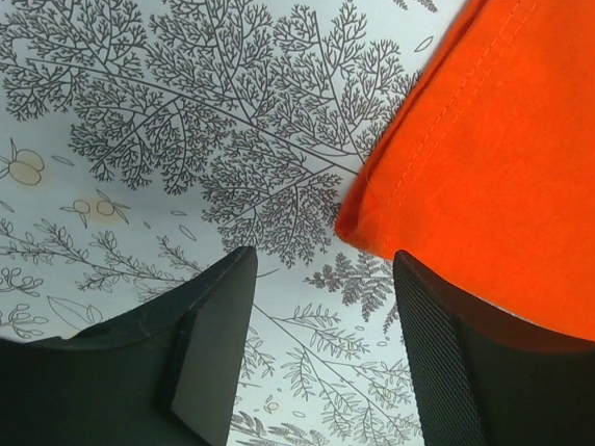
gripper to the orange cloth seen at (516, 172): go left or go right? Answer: right
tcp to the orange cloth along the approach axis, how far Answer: 35 mm
